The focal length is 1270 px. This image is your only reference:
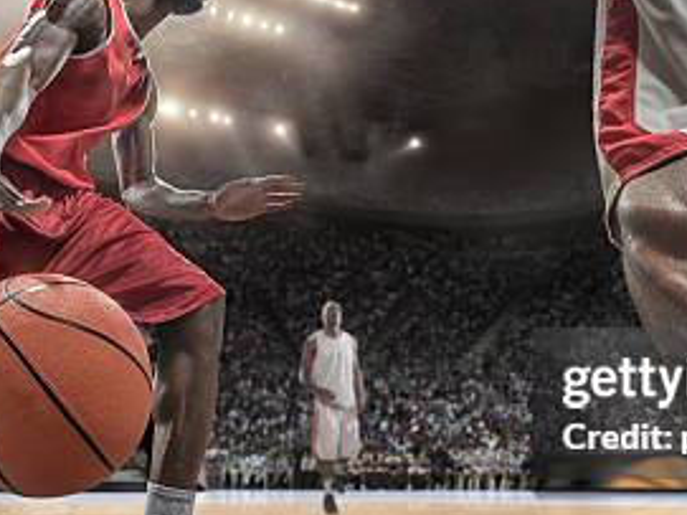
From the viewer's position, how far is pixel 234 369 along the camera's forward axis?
13283mm

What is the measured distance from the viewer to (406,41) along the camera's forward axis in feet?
43.4

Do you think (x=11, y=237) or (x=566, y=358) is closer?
(x=11, y=237)

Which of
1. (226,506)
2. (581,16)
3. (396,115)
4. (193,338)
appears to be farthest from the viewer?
(396,115)

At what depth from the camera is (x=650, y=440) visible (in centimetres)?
1119

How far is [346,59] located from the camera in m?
13.6

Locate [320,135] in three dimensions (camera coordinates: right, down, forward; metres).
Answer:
(-0.25, -1.36, 14.19)

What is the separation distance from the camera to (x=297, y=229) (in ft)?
47.6

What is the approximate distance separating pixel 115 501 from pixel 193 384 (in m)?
6.42

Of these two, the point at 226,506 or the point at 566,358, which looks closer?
the point at 226,506

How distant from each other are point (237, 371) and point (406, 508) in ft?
20.0

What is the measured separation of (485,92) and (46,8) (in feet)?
39.2

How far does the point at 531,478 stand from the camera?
1142 cm

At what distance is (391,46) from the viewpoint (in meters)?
13.3

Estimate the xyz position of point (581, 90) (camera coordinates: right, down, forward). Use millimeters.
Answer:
(2439, -1711, 12899)

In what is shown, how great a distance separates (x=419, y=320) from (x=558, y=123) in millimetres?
2821

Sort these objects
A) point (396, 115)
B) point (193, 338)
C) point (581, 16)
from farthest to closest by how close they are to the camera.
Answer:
point (396, 115), point (581, 16), point (193, 338)

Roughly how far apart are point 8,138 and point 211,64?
11.0m

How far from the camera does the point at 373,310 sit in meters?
14.4

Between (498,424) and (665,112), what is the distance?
12477mm

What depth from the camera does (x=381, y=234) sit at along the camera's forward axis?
48.7ft

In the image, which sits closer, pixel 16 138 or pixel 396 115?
pixel 16 138

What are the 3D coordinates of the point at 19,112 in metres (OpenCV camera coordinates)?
(-0.54, -0.24, 2.15)
